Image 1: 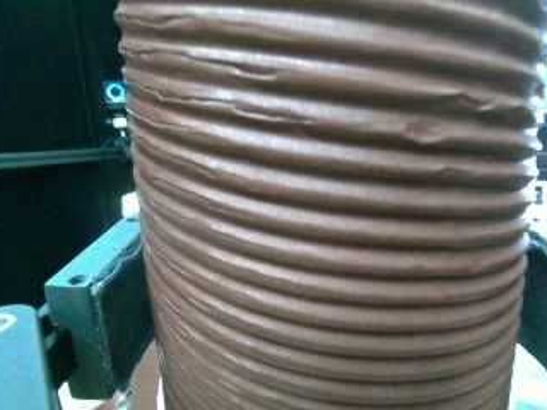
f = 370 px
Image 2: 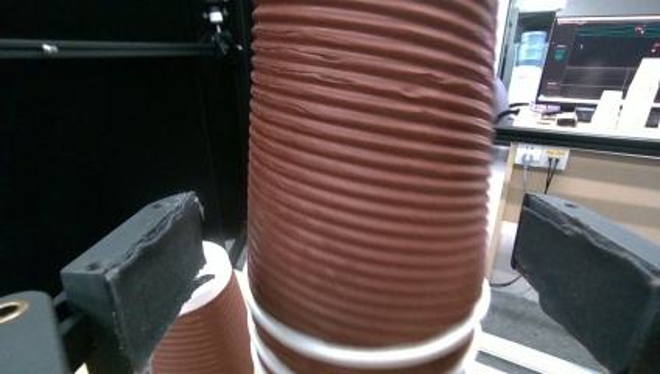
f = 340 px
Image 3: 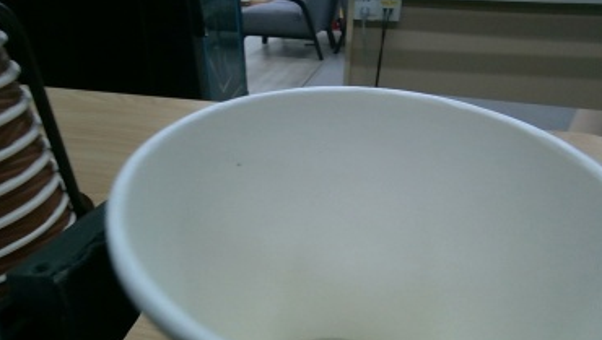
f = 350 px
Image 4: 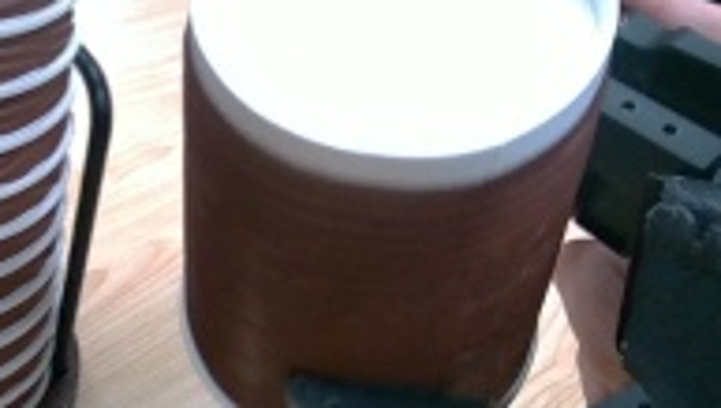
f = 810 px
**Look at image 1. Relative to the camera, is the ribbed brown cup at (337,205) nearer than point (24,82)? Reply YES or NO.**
YES.

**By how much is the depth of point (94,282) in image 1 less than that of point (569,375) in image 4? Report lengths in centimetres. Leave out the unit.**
30.4

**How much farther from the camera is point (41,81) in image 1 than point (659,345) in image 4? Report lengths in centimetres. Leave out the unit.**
102.4

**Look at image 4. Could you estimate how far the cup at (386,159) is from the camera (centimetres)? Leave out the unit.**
11.7

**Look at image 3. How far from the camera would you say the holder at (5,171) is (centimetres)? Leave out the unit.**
15.2

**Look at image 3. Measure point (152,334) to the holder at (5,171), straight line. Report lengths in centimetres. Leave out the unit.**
9.4

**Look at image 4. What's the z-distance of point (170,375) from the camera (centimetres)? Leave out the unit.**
30.9

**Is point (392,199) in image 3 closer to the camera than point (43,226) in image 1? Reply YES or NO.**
YES.

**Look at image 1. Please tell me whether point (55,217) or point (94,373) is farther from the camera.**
point (55,217)

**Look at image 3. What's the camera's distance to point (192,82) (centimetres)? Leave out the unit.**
150.7

